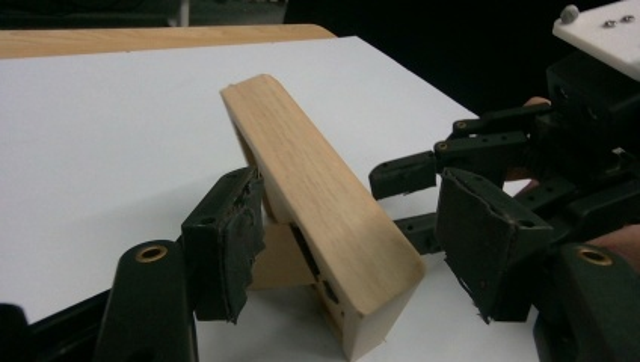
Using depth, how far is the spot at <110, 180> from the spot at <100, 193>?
0.5 inches
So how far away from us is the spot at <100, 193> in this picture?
8.9 inches
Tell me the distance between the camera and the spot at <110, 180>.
9.2 inches
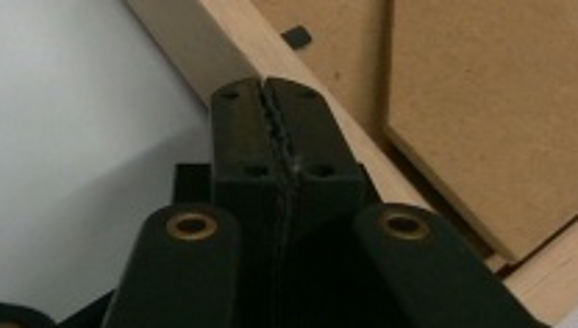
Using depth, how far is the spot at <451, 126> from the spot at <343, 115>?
0.7 inches
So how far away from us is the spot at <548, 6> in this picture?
5.4 inches
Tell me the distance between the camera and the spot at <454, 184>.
3.9 inches
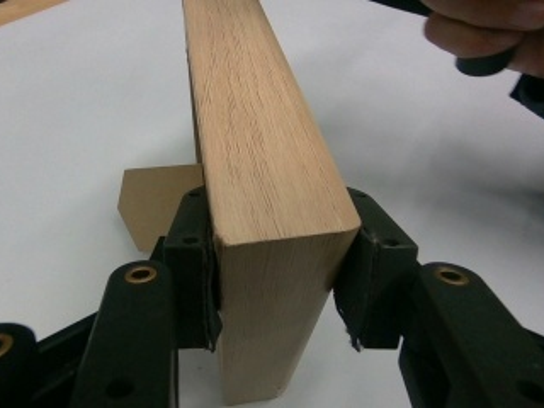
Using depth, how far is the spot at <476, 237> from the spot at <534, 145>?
4.7 inches
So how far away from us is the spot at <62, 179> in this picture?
8.8 inches
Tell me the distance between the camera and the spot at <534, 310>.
8.0 inches
